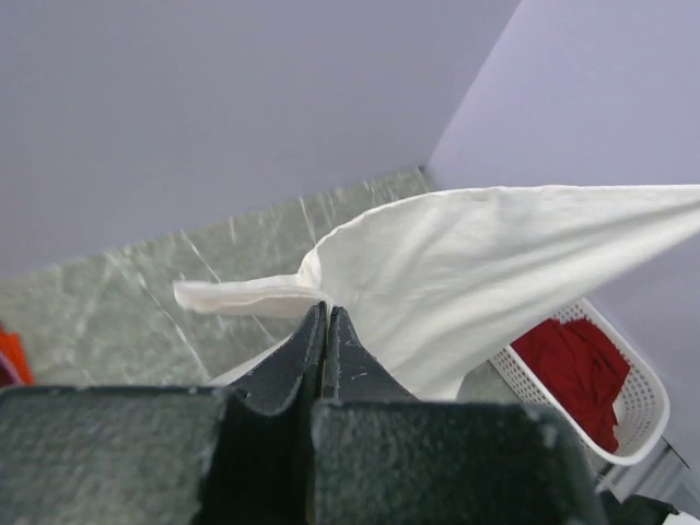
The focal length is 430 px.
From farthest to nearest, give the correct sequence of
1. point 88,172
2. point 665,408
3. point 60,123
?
point 665,408 → point 88,172 → point 60,123

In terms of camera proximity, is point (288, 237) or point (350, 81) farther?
point (288, 237)

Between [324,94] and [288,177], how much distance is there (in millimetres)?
177

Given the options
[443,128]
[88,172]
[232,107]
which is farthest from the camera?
[443,128]

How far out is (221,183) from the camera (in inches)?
28.12

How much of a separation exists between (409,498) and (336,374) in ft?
0.192

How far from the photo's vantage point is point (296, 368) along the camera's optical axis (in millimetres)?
91

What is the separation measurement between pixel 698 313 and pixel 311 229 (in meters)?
0.669

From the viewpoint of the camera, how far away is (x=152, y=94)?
525 mm

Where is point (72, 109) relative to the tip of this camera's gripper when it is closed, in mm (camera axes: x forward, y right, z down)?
(337, -311, -196)

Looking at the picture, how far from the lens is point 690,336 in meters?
0.701

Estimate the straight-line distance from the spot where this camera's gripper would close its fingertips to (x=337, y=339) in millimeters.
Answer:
40

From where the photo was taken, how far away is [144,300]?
0.653 metres

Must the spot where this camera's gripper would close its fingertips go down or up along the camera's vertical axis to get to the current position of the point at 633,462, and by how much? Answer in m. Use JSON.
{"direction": "down", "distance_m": 0.281}

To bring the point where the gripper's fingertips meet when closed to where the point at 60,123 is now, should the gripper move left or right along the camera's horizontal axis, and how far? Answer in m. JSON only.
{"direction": "left", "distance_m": 0.327}

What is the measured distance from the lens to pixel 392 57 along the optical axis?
2.293 feet

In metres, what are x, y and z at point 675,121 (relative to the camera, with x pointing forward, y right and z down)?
(0.629, 0.486, -0.213)

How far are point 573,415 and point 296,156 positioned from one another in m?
0.662

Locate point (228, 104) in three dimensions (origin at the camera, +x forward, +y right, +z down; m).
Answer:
(0.597, -0.169, -0.225)

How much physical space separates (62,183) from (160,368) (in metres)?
0.279

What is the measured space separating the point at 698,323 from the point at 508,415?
33.96 inches

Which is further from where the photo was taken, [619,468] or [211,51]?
[619,468]

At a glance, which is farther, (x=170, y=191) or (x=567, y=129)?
(x=567, y=129)

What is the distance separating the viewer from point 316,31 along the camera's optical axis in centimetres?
58.2

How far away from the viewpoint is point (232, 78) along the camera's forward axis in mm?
567

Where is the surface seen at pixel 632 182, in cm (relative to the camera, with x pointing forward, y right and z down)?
(69.8, 46.9, -13.7)

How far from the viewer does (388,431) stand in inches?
1.26
